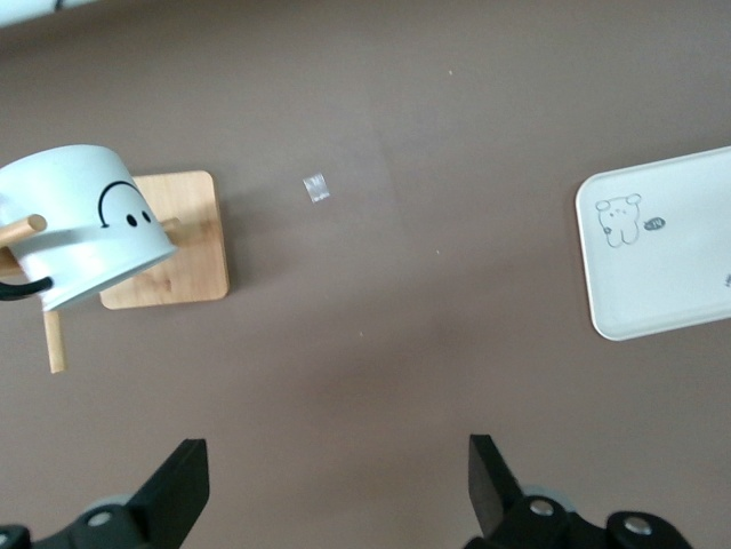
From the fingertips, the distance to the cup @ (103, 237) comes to 22.7cm.
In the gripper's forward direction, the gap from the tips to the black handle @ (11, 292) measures 10.8cm.
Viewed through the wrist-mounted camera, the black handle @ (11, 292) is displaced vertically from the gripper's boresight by 4.5cm up.
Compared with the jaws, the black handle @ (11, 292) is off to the left.
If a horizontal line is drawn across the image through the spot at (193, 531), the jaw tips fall above it.
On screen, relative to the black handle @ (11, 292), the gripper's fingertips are lower.
